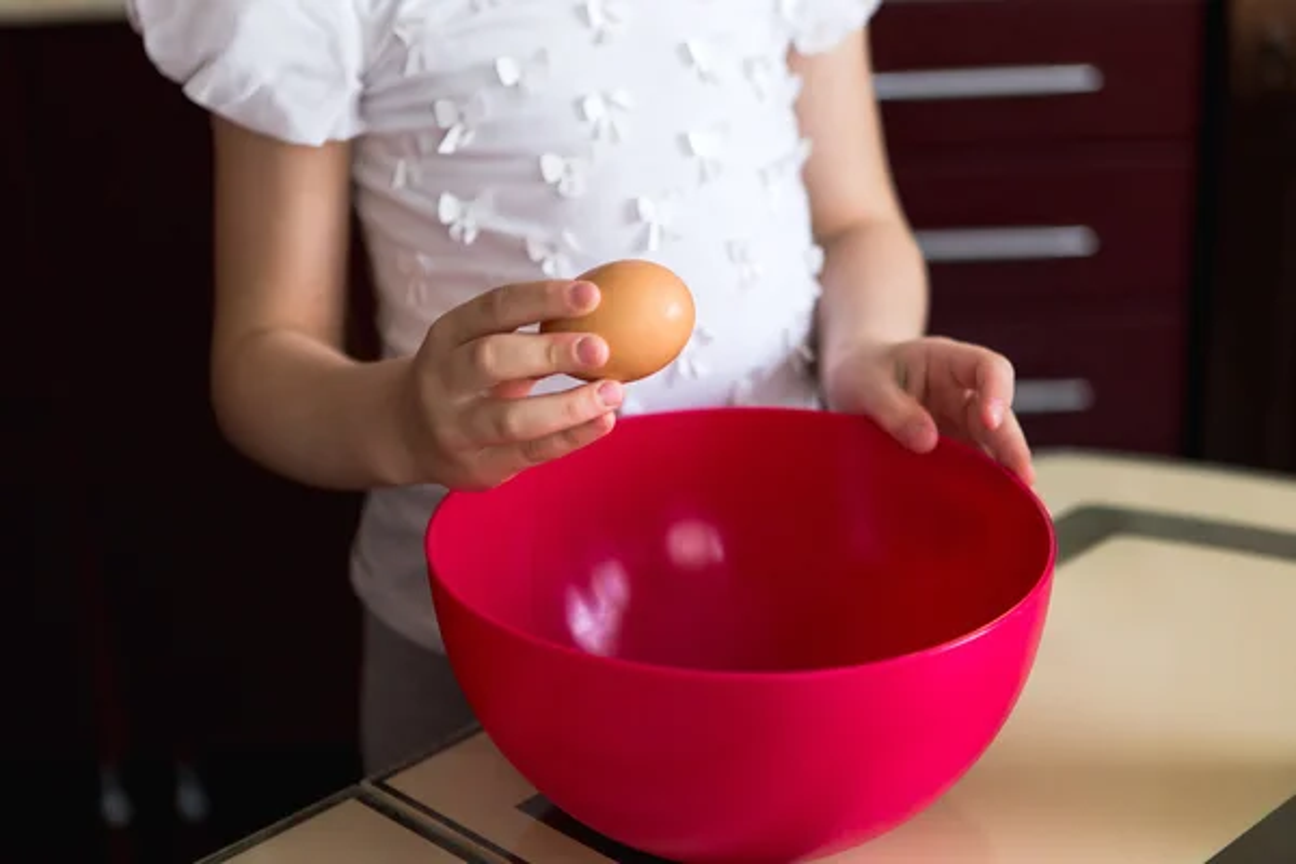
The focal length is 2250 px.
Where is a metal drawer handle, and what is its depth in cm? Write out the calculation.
Position in the image: (988, 83)
Opposite edges: (873, 87), (1102, 78)
Size in pixels = √((1102 - 873)² + (87 - 78)²) = 229 px
Physical size ≈ 18.8 cm
Distance from the camera = focal length × physical size / size in pixels = 2250 × 18.8 / 229 = 184.7 cm
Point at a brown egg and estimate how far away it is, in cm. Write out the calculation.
Position in the image: (636, 318)
Opposite edges: (541, 331), (687, 290)
Size in pixels = √((687 - 541)² + (331 - 290)²) = 152 px
Physical size ≈ 5.9 cm
Distance from the camera = focal length × physical size / size in pixels = 2250 × 5.9 / 152 = 87.3 cm
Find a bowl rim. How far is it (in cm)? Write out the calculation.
Position in the image: (761, 675)
Opposite edges: (433, 584), (1055, 562)
Size in pixels = √((1055 - 433)² + (584 - 562)²) = 622 px
Physical size ≈ 21.9 cm
Distance from the camera = focal length × physical size / size in pixels = 2250 × 21.9 / 622 = 79.2 cm
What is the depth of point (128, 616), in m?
1.771
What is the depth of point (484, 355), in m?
0.817
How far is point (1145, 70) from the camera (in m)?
1.860
